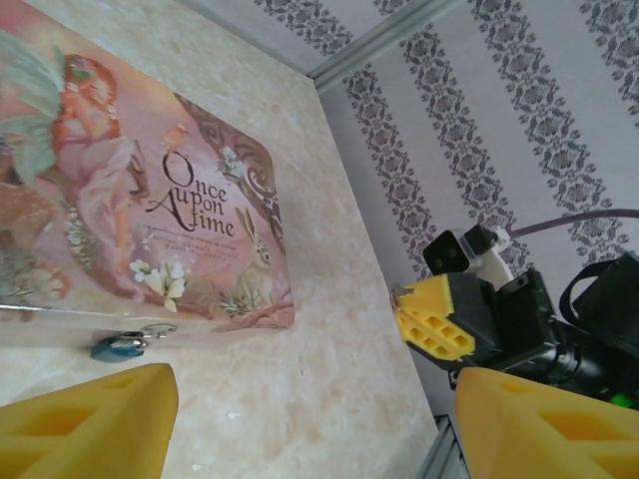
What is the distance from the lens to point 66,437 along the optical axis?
6.0 cm

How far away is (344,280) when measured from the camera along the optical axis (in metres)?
0.60

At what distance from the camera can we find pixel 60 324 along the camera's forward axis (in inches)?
7.46

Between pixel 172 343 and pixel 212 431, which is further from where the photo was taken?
pixel 212 431

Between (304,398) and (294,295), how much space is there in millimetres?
119

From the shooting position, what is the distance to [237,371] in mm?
366

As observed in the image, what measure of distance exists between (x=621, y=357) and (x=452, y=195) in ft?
1.49

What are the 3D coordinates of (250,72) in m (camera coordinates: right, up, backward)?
(-0.095, 0.257, -0.590)

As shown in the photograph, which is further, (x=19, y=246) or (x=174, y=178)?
(x=174, y=178)

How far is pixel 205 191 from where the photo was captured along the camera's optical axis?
289mm

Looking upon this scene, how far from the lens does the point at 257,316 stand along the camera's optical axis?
287 millimetres

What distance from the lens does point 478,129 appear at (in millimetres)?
702

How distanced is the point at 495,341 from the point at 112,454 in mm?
259

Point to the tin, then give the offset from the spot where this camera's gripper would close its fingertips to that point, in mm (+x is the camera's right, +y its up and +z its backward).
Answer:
[131, 200], offset (-109, 60, -140)

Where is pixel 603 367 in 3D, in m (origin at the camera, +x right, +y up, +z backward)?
(0.229, -0.099, -0.306)

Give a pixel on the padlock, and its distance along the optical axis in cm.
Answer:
[118,347], 23.8 cm

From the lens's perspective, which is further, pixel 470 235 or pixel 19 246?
pixel 470 235

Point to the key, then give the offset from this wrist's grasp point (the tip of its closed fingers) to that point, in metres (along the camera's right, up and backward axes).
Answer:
(396, 292), offset (0.059, -0.001, -0.187)

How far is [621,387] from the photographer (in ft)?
1.00

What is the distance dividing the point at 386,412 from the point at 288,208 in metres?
0.33
